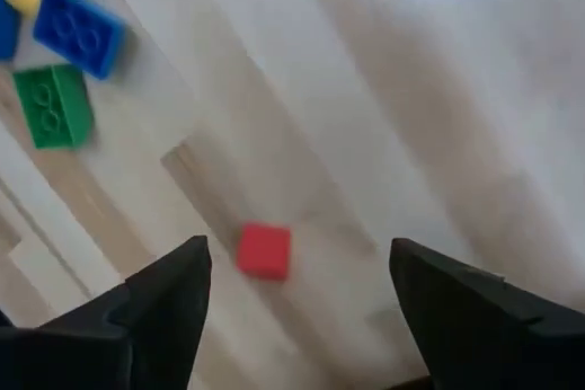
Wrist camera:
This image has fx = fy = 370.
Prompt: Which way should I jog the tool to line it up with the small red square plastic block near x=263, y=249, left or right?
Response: left

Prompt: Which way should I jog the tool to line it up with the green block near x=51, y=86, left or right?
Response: left

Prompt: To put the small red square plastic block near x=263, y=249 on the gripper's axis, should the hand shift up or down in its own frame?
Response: down

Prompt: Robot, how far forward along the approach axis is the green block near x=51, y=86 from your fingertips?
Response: 12.6 centimeters

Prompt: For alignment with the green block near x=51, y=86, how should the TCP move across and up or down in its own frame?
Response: left: 14.0 centimeters, up: 3.7 centimeters

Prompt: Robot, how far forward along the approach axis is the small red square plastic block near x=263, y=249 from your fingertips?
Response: 10.4 centimeters

